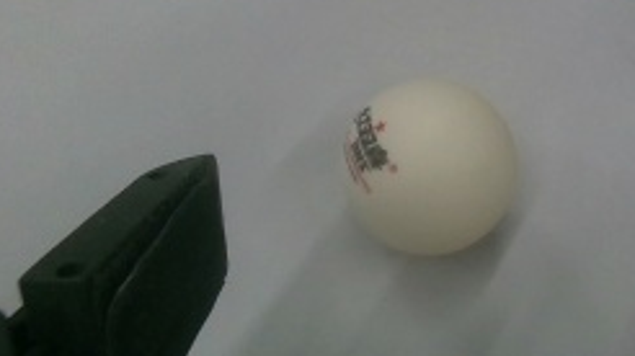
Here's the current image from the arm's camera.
width of the ping-pong ball at (x=429, y=145) in scene: 1.4 inches
the ping-pong ball at (x=429, y=145) camera range: 4.4 inches
